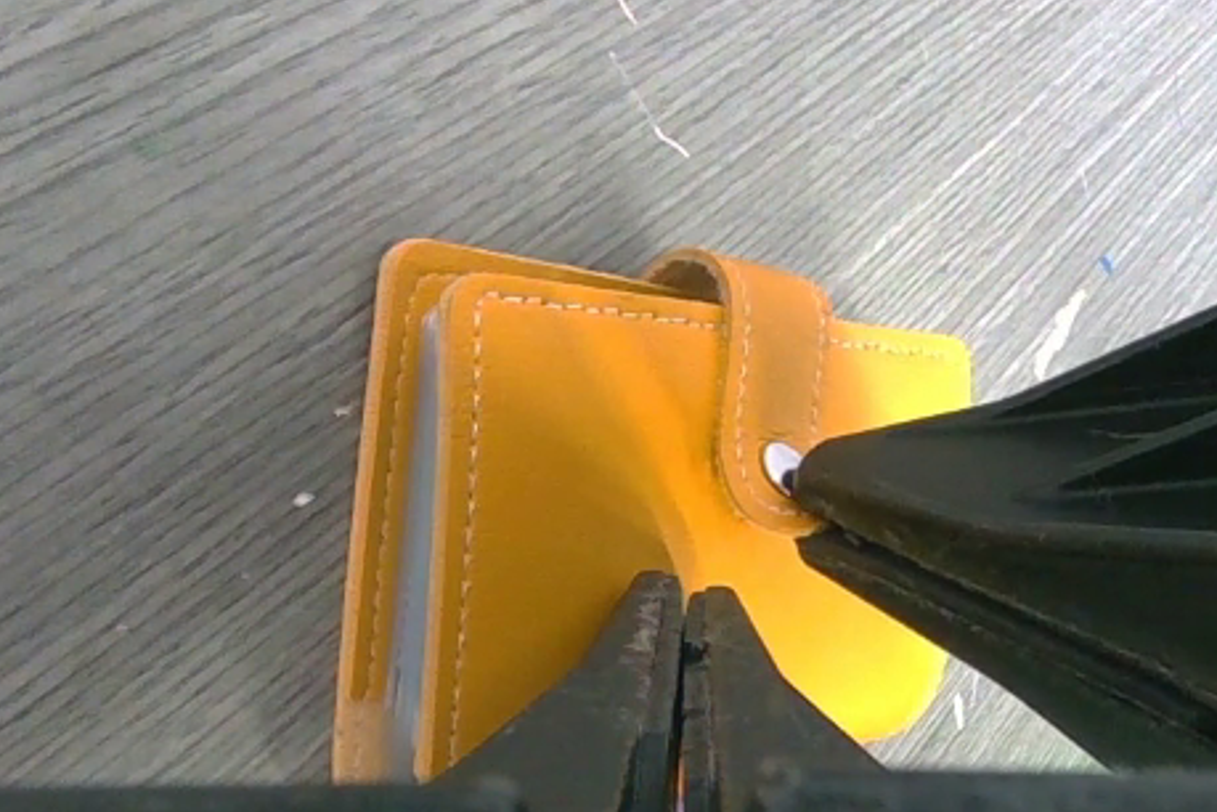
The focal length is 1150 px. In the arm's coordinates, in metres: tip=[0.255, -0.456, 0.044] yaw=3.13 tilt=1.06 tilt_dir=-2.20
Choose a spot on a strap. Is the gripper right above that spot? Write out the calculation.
Strap: at (775, 303)
Going straight down, the gripper lands at: (675, 601)
Error right in the picture ≈ 0.019 m
Error up in the picture ≈ 0.039 m
Picture right, in the arm's axes = (cos(yaw), sin(yaw)) = (cos(3.13), sin(3.13)) = (-1.000, 0.012)
Picture up, in the arm's axes = (-sin(yaw), cos(yaw)) = (-0.012, -1.000)
Move = error right × picture right + error up × picture up = 0.019 × (-1.000, 0.012) + 0.039 × (-0.012, -1.000) = (-0.019, -0.039) m
New position = tip + move = (0.255, -0.456) + (-0.019, -0.039) = (0.236, -0.495) m
Length of the move = √((-0.019)² + (-0.039)²) = 0.043 m
Lined up (within 0.02 m)? 0.043 ≥ 0.02, so no
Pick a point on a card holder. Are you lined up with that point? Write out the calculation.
Card holder: at (589, 396)
Going straight down, the gripper lands at: (675, 601)
Error right in the picture ≈ -0.013 m
Error up in the picture ≈ 0.026 m
Picture right, in the arm's axes = (cos(yaw), sin(yaw)) = (cos(3.13), sin(3.13)) = (-1.000, 0.012)
Picture up, in the arm's axes = (-sin(yaw), cos(yaw)) = (-0.012, -1.000)
Move = error right × picture right + error up × picture up = -0.013 × (-1.000, 0.012) + 0.026 × (-0.012, -1.000) = (0.013, -0.026) m
New position = tip + move = (0.255, -0.456) + (0.013, -0.026) = (0.268, -0.482) m
Length of the move = √(0.013² + (-0.026)²) = 0.029 m
Lined up (within 0.02 m)? 0.029 ≥ 0.02, so no
